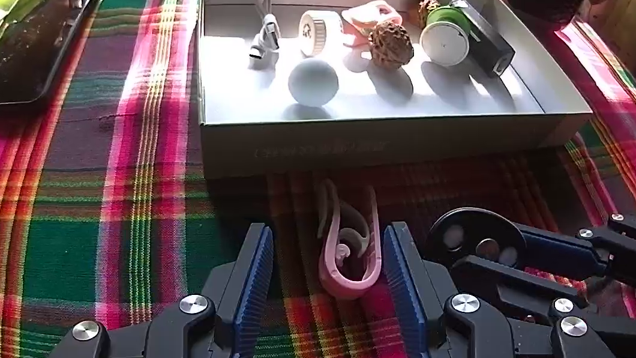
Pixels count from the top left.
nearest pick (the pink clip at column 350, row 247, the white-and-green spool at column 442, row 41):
The pink clip.
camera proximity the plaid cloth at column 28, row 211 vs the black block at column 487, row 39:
The plaid cloth.
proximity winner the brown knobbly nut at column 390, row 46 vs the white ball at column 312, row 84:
The white ball.
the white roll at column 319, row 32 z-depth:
20 centimetres.
